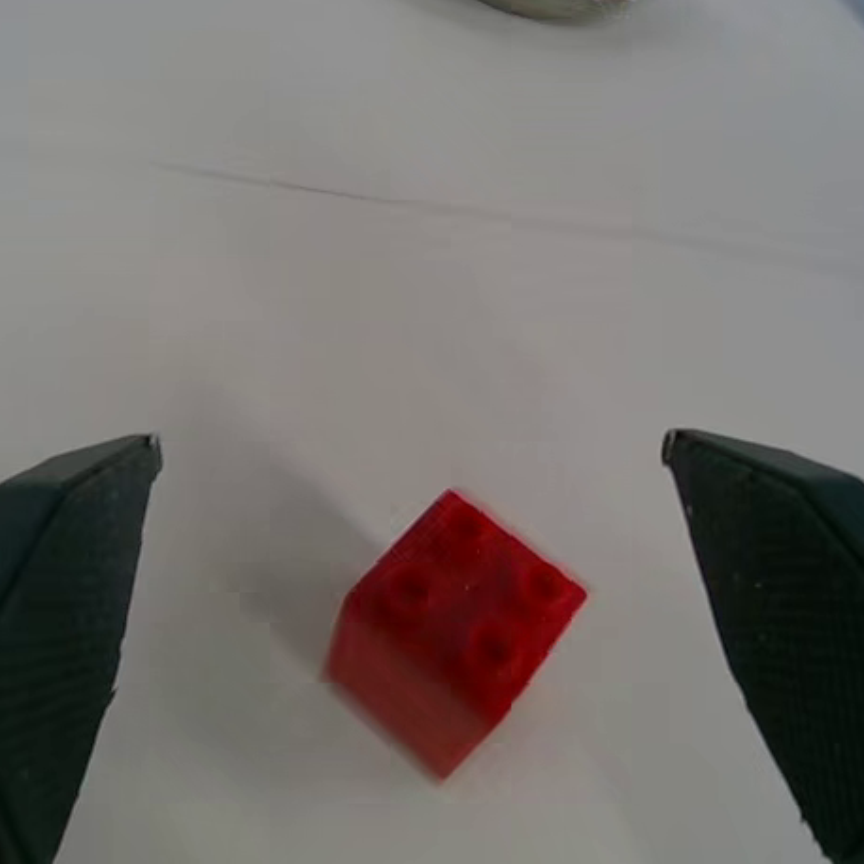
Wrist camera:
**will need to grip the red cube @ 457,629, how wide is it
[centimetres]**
3.2 cm, roughly.

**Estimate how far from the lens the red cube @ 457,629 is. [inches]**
Around 4.9 in.

